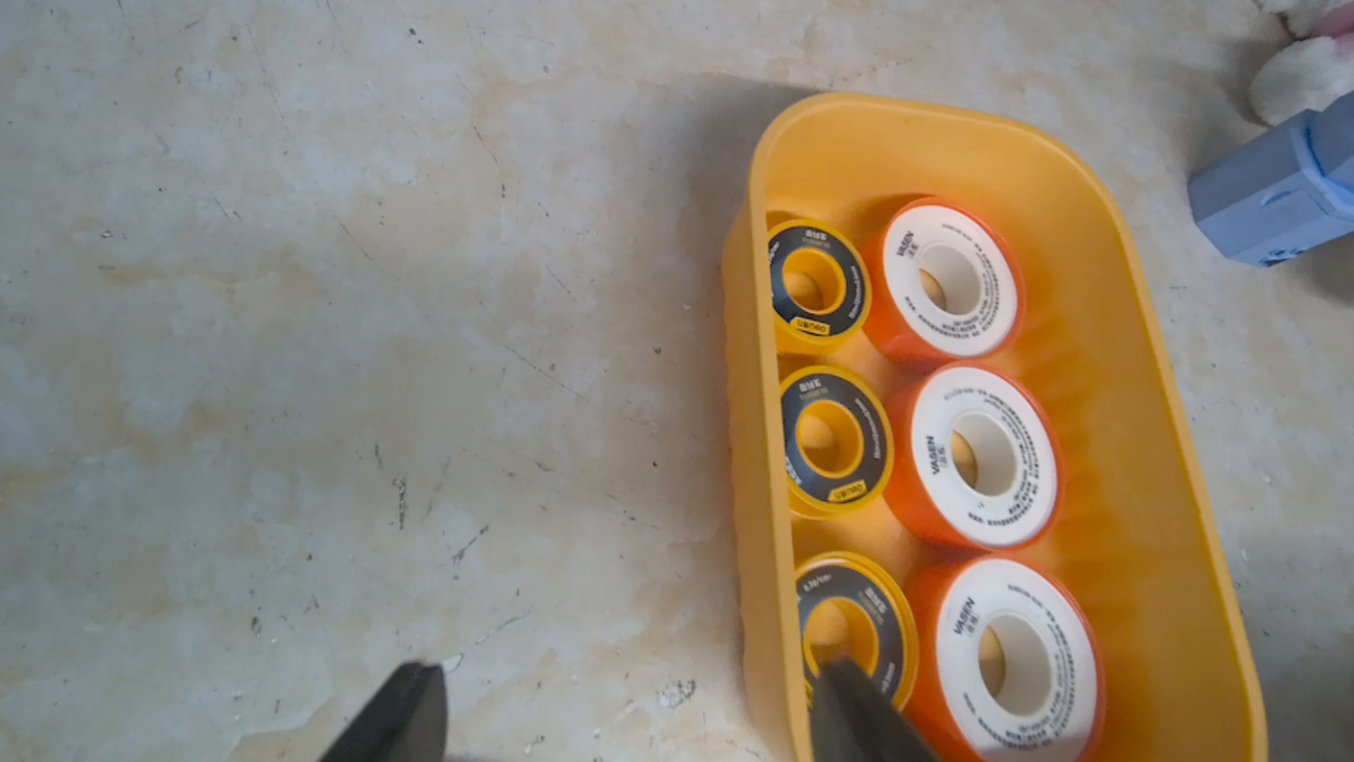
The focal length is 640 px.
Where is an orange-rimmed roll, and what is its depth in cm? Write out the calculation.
Pixel: (941, 266)
Endpoints: (938, 200), (944, 360)
Size in the image = √((944 - 938)² + (360 - 200)²) = 160 px
True size ≈ 6.6 cm
Distance from the camera = focal length × true size / size in the image = 640 × 6.6 / 160 = 26.4 cm
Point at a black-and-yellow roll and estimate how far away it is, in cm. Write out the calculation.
Pixel: (819, 273)
Endpoints: (813, 221), (825, 350)
Size in the image = √((825 - 813)² + (350 - 221)²) = 130 px
True size ≈ 5.3 cm
Distance from the camera = focal length × true size / size in the image = 640 × 5.3 / 130 = 26.1 cm
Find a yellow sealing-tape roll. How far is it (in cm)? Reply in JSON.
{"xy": [852, 602], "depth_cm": 23.4}
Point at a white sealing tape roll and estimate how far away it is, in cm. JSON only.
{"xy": [1024, 710], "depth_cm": 22.9}
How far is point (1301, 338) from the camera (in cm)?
35.8
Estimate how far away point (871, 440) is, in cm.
25.3
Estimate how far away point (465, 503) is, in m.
0.236
